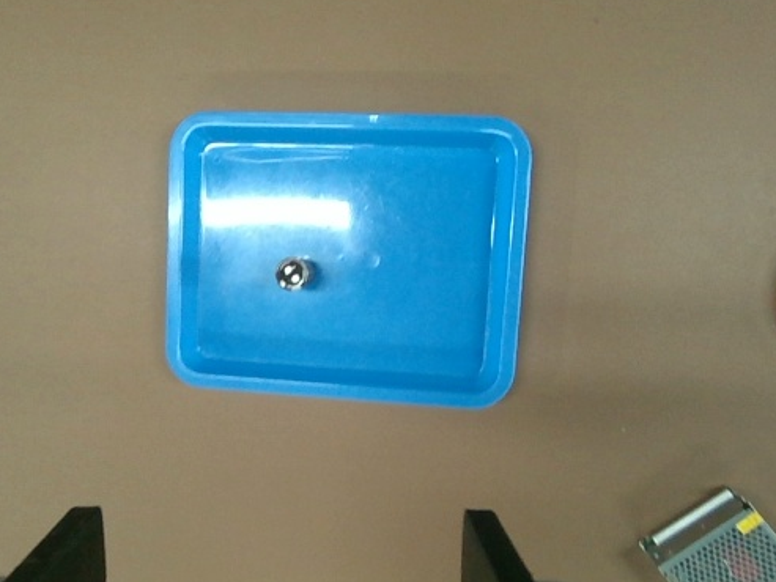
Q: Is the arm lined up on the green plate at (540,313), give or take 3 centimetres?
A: I can't tell, because I don't see any green plate.
